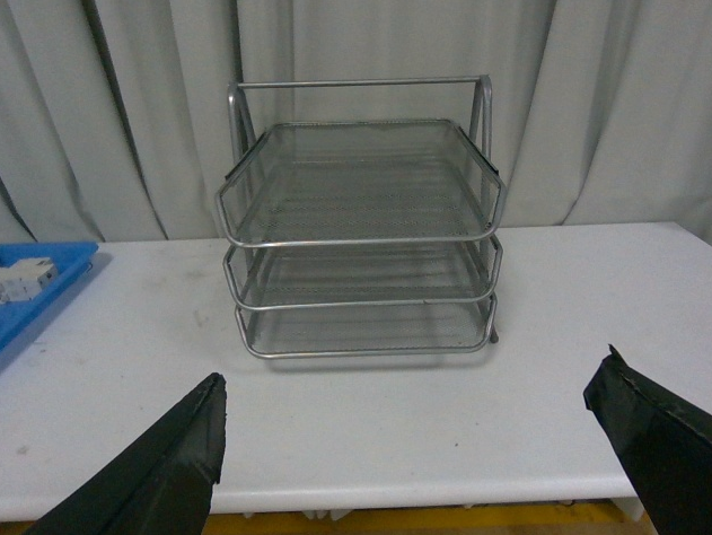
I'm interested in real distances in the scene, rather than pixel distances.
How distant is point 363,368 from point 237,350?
145mm

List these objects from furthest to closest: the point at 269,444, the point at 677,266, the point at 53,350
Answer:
the point at 677,266
the point at 53,350
the point at 269,444

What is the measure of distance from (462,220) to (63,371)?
1.527 feet

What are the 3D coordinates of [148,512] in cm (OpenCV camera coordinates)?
(-3.2, 3.8, 6.8)

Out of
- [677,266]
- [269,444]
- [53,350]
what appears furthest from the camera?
[677,266]

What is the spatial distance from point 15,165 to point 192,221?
0.846ft

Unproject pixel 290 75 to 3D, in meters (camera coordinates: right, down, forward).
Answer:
(-0.089, -0.262, 0.612)

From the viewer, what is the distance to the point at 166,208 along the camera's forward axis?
2.287 ft

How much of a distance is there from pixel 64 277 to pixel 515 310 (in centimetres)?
59.4

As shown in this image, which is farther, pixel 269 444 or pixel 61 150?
pixel 61 150

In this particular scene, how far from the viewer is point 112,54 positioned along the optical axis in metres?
0.576

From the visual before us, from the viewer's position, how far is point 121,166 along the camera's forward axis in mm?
653

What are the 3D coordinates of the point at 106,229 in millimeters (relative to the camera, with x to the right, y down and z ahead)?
(-397, -60, 711)

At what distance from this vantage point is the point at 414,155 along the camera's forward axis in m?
0.669

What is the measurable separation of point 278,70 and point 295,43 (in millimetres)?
41

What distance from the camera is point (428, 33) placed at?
1.927 ft

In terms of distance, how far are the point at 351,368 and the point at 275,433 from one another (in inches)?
4.21

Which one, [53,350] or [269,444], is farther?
[53,350]

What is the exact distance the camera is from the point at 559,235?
0.703 m

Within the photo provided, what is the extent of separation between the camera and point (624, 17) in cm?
57.2

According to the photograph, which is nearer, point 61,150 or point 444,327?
point 444,327

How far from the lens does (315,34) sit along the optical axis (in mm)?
585

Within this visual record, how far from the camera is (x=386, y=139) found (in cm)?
65.7
